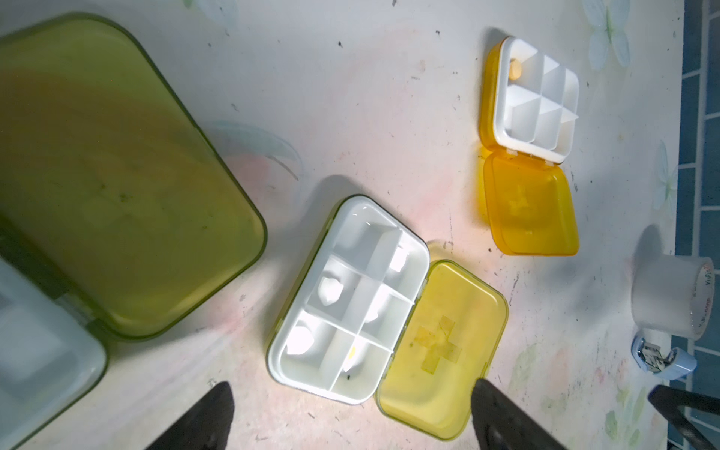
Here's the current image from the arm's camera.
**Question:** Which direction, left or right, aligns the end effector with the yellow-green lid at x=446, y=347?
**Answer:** Right.

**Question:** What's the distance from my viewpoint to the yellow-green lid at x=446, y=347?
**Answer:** About 7.1 inches.

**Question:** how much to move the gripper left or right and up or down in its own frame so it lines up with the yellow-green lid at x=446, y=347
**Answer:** 2.7 inches to the right and 2.3 inches down.

